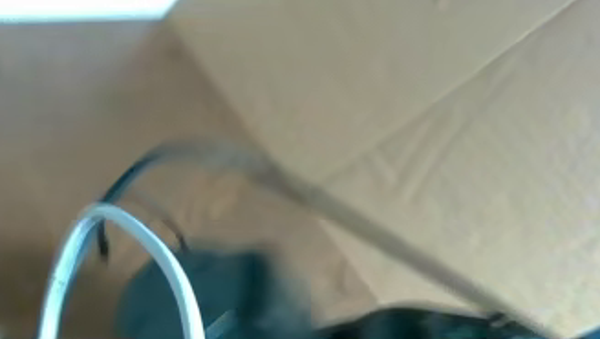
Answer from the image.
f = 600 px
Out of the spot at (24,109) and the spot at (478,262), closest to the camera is the spot at (24,109).
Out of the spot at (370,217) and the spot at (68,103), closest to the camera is the spot at (68,103).
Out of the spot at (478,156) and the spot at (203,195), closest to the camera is the spot at (203,195).
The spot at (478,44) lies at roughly nine hundred three millimetres from the camera.
